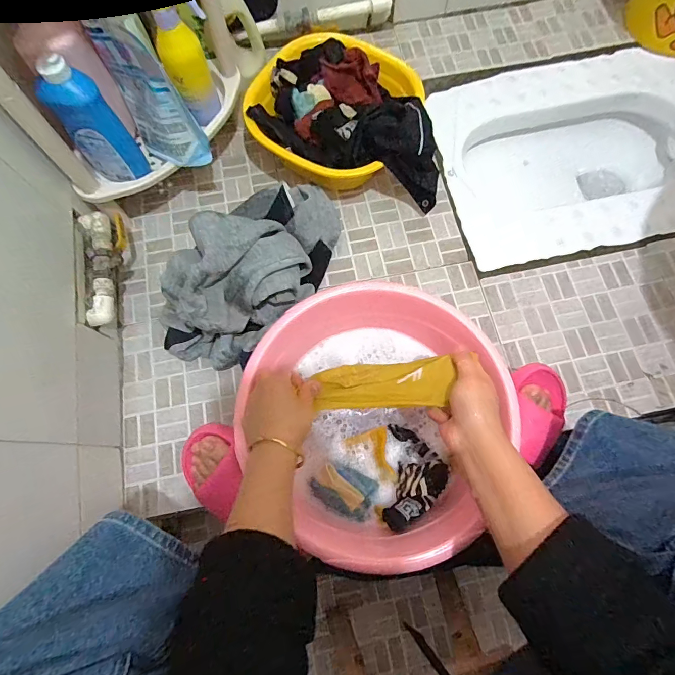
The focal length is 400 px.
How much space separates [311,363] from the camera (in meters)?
0.604

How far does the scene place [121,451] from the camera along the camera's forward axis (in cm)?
58.4

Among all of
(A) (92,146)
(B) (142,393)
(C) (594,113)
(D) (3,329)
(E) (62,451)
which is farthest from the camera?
(C) (594,113)

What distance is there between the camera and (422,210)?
0.690m

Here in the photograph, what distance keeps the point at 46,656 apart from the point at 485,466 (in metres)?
0.369

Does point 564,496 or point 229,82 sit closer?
point 564,496

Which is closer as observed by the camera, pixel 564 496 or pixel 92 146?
pixel 564 496

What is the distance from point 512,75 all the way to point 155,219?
0.720m

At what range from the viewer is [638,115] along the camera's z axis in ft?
2.584

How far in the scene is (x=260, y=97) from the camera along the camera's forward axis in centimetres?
64.9

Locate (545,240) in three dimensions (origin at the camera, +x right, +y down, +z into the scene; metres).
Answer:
(0.359, -0.167, 0.683)

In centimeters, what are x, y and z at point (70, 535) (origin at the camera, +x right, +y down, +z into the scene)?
(-31.0, 23.0, 45.9)

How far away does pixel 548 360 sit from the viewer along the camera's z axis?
62.1 cm

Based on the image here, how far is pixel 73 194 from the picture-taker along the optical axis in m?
0.567

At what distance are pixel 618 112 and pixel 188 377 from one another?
3.189ft

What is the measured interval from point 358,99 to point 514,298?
40.1 centimetres

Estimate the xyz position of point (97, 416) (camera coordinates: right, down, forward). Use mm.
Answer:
(-334, 110, 550)

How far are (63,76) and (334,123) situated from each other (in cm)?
33.2

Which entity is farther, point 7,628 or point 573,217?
point 573,217

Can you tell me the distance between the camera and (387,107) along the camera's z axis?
1.915ft

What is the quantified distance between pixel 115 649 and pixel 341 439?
345 mm

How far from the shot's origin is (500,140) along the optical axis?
0.798 m

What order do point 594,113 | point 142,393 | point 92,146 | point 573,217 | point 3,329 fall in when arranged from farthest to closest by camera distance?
1. point 594,113
2. point 573,217
3. point 142,393
4. point 92,146
5. point 3,329
